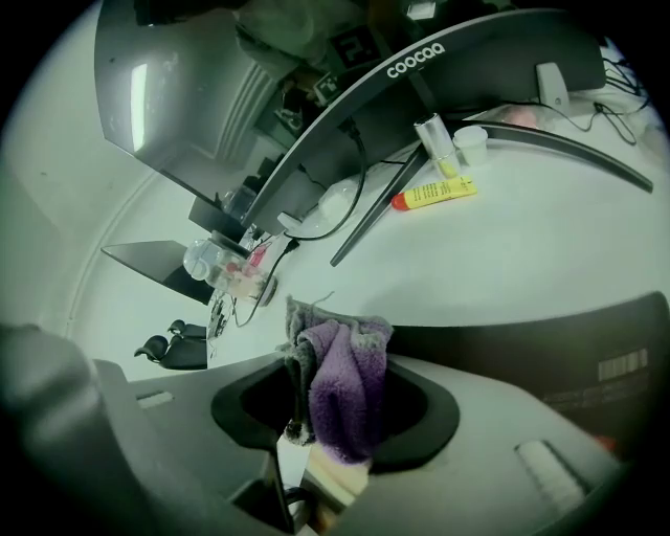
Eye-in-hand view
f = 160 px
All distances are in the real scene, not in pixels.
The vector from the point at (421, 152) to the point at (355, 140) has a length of 3 in.
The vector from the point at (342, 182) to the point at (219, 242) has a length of 30 in.
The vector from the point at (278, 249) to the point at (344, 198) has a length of 11 in.
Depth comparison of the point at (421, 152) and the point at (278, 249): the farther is the point at (278, 249).
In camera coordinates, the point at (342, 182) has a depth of 9 in.
